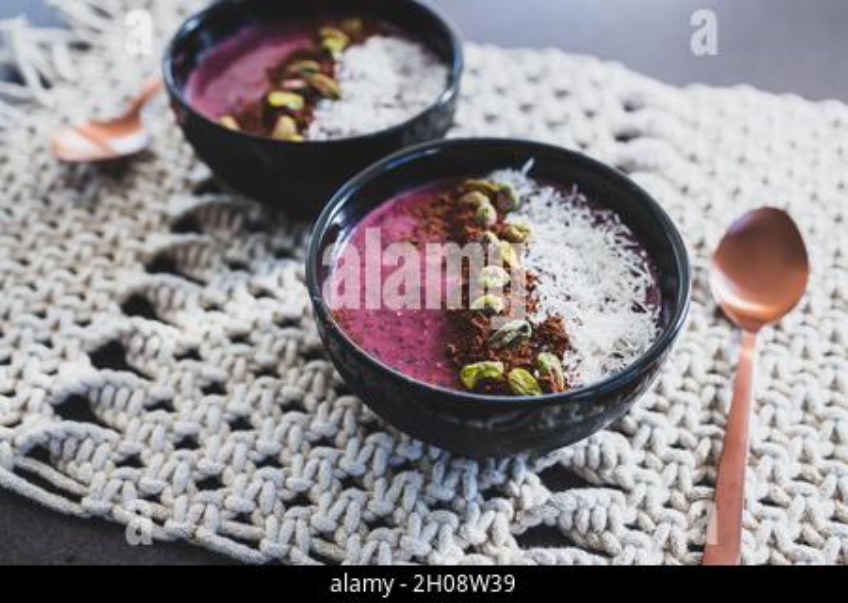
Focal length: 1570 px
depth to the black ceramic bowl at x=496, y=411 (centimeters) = 52.0
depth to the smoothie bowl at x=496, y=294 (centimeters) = 56.9
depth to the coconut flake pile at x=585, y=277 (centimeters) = 58.2
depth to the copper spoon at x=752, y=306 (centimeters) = 61.2
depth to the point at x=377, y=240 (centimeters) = 60.4
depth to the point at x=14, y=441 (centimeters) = 57.0
